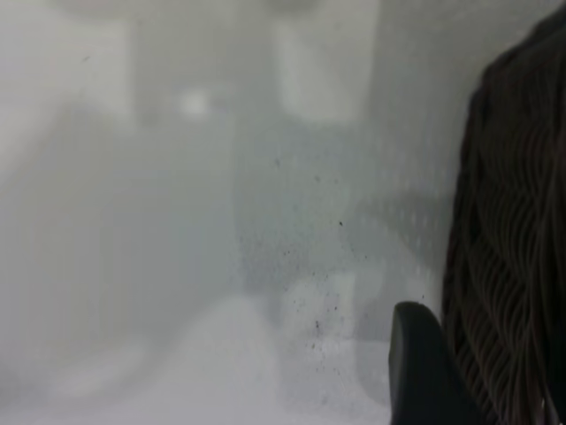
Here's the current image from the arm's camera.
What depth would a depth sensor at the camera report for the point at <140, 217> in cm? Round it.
approximately 19 cm

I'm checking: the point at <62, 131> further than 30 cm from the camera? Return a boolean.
false

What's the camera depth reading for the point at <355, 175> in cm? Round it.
approximately 21 cm

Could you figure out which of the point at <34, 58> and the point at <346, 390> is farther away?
the point at <346, 390>

